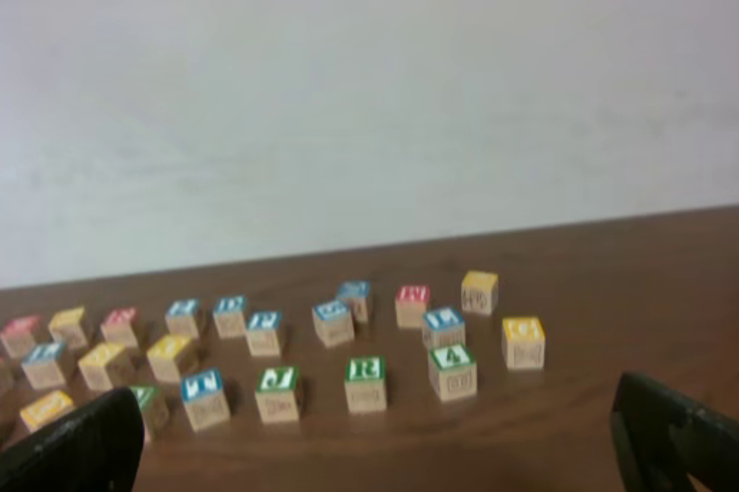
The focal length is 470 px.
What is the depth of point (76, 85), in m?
0.55
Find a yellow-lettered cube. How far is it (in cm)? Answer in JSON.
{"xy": [522, 329], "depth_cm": 38.4}
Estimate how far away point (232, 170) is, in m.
0.59
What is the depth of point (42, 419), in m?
0.35
